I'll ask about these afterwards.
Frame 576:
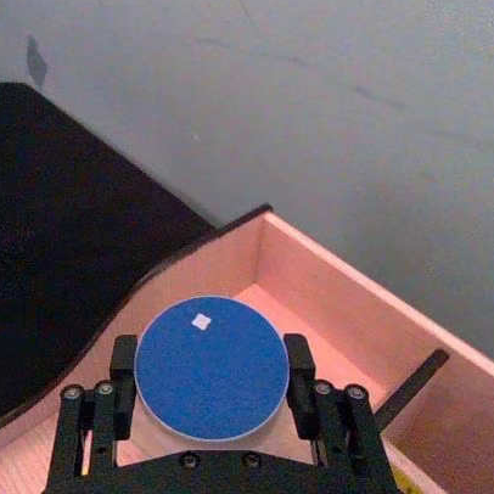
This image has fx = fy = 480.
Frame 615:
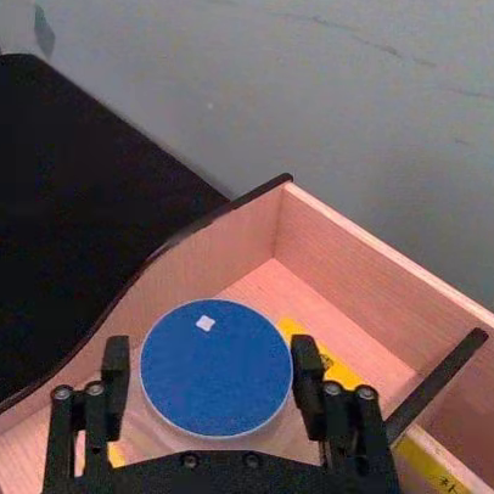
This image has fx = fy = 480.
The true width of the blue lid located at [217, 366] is 4.5 centimetres.
